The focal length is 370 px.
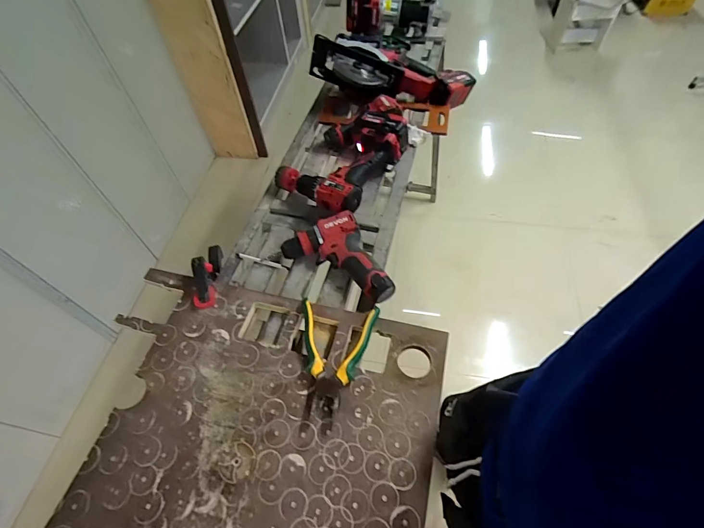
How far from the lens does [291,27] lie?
2.31 m

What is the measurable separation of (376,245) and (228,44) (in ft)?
4.37

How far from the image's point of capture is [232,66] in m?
1.65

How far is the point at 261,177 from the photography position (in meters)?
2.12

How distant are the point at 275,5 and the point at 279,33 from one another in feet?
0.65

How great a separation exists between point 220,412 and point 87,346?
1211 millimetres

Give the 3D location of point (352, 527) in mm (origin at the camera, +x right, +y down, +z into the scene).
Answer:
(0, 317, 445)

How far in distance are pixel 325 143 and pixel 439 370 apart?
1.873 feet

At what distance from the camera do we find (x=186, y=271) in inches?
71.75

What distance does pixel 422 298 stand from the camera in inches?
70.16

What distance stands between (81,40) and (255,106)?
737 mm

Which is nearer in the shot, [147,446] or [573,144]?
[147,446]

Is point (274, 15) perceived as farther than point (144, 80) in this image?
Yes

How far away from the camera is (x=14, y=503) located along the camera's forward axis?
1163 mm

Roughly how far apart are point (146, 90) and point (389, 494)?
5.454ft

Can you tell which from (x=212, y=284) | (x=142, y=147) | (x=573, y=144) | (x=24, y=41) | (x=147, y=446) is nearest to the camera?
(x=147, y=446)

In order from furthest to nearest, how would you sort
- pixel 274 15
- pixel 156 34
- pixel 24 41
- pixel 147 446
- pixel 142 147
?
pixel 274 15 > pixel 142 147 > pixel 156 34 > pixel 24 41 > pixel 147 446

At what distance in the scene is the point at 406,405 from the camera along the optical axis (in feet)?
1.72

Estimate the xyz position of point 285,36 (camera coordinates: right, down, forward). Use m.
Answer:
(-0.417, -1.435, 2.329)

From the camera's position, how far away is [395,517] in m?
0.45

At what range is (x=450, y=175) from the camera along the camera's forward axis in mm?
1958

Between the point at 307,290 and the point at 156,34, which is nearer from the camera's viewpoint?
the point at 307,290

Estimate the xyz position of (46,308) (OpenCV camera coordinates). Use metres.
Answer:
(-1.073, 0.156, 1.300)
